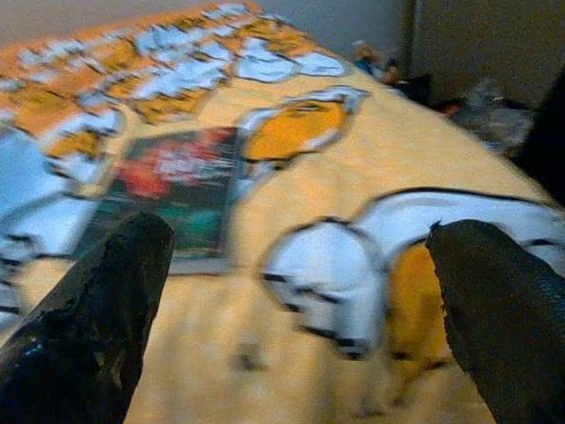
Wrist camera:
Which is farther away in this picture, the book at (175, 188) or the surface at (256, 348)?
The book at (175, 188) is farther.

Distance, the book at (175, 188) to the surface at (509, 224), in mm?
Just about 279mm.

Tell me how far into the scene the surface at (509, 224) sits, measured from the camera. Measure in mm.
Its depth is about 298mm.

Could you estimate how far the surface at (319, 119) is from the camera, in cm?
The surface at (319, 119) sits about 42.0cm away.

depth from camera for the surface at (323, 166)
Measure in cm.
Close to 35.2cm.

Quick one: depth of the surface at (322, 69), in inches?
It's about 22.5in away.

